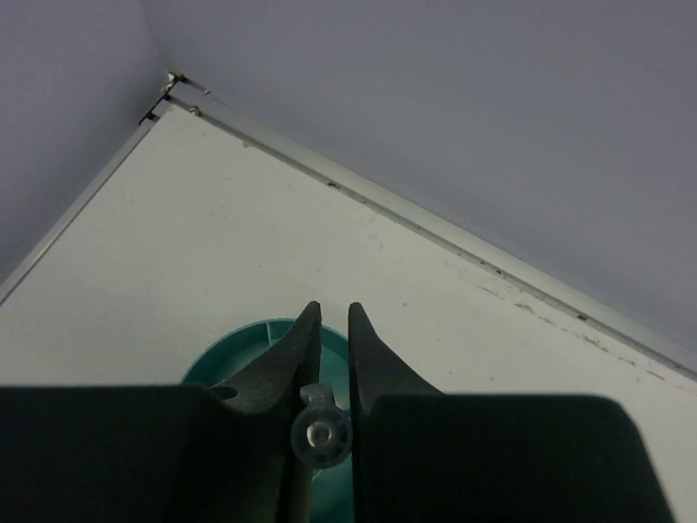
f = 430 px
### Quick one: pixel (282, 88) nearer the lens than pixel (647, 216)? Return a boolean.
False

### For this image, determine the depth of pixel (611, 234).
14.1 inches

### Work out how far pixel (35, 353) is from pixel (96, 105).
9.3 inches

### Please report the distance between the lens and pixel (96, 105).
16.1 inches

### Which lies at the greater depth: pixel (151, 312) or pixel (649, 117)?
Pixel (151, 312)

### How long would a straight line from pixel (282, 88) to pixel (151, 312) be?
9.4 inches

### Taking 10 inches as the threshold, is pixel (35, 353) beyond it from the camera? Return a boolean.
True

